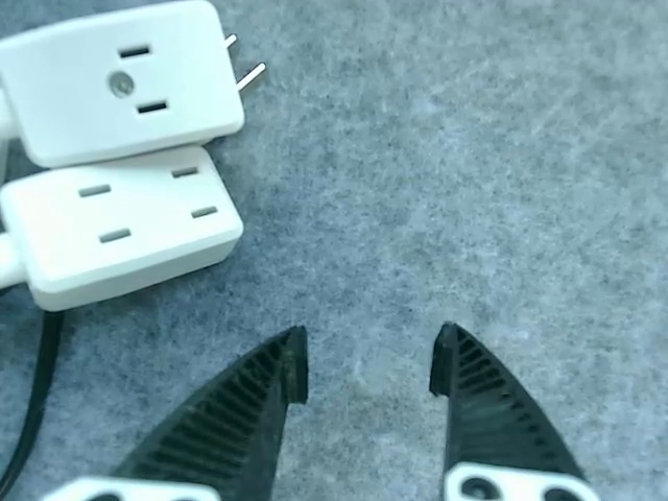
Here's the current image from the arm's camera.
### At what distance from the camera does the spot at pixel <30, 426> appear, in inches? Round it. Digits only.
6

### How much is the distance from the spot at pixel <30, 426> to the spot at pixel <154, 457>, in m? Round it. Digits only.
0.10

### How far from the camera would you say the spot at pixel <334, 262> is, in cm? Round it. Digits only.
16

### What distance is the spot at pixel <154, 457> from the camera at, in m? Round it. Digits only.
0.08

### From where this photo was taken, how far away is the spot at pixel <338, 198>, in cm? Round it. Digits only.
16

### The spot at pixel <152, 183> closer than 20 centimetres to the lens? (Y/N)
Y.

